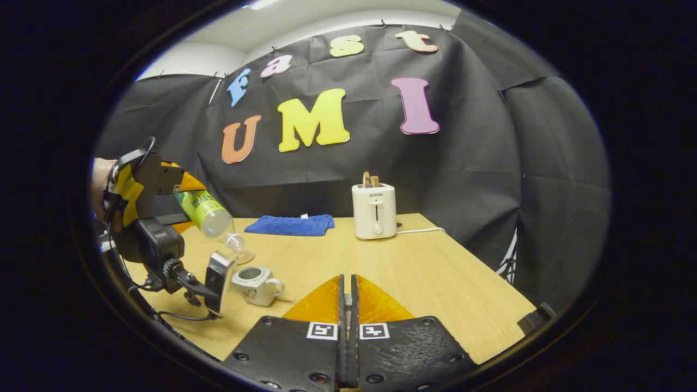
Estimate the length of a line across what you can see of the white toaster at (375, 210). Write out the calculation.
True size ≈ 12.0 cm
Opposite edges: (353, 212), (395, 209)
Apparent size = √((395 - 353)² + (212 - 209)²) = 42 px
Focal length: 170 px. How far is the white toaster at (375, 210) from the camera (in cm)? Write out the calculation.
Distance = focal length × true size / apparent size = 170 × 12.0 / 42 = 48.6 cm
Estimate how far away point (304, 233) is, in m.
0.580
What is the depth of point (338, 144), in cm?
70.0
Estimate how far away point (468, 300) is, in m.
0.171
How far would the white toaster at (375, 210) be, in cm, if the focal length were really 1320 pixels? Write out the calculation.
Distance = focal length × true size / apparent size = 1320 × 12.0 / 42 = 377.1 cm
